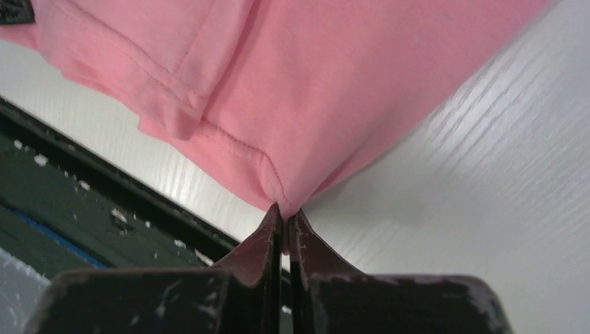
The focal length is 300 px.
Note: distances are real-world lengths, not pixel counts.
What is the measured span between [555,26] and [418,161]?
0.059m

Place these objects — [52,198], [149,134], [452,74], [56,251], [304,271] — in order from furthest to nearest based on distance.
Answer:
[56,251], [52,198], [149,134], [452,74], [304,271]

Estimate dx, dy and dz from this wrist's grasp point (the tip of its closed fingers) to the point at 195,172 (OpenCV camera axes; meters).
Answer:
(-0.049, -0.019, 0.011)

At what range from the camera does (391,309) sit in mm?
32

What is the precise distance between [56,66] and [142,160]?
60mm

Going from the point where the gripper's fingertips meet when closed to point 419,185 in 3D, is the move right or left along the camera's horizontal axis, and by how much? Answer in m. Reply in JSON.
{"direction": "right", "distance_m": 0.056}

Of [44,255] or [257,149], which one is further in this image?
[44,255]

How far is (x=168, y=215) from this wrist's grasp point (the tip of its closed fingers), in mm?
80

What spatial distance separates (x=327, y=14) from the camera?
0.353ft

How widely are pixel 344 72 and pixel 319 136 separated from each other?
0.086ft

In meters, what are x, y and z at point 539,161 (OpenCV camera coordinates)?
(0.089, -0.003, 0.108)

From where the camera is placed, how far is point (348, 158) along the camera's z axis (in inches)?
4.93

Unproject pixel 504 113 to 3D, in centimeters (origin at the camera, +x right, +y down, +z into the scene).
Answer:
(7.4, -2.0, 10.6)

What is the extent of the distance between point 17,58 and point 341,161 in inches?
7.43

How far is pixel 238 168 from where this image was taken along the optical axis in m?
0.140

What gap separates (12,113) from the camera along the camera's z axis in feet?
0.613

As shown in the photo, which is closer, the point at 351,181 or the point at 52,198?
the point at 351,181

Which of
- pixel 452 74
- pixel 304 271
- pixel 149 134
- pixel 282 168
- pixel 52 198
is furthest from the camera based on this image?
pixel 52 198

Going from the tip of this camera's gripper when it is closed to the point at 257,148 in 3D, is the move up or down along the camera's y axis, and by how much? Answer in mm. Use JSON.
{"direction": "up", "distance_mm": 30}

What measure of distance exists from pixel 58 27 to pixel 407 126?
0.534ft

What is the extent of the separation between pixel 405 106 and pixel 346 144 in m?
0.026

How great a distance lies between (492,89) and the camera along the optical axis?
0.341 ft

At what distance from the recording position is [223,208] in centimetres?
16.4

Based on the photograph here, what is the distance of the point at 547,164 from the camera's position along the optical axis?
108mm

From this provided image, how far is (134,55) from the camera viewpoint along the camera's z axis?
13.3 centimetres

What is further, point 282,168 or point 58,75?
point 58,75

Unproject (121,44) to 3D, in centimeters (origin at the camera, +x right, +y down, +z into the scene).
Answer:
(-7.8, -5.6, 13.4)
